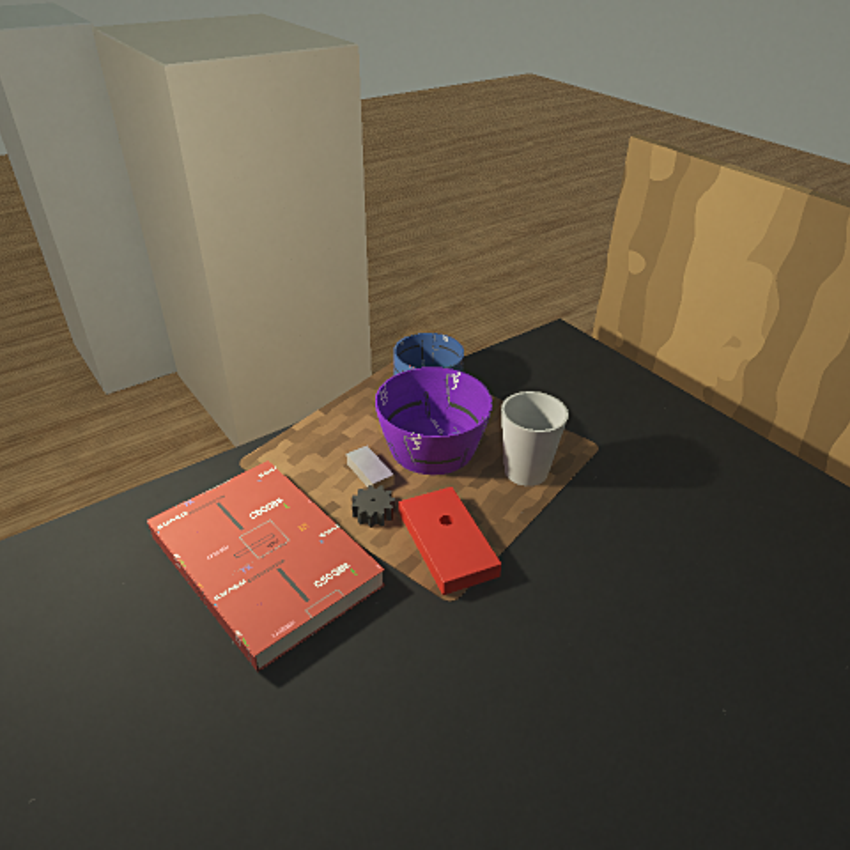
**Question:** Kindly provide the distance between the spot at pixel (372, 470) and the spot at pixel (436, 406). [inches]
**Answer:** 6.0

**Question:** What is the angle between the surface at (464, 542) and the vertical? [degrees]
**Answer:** 90

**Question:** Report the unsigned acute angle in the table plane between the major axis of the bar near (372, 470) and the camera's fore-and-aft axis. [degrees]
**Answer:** 35

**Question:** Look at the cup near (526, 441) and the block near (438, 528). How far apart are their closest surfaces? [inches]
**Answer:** 3.2

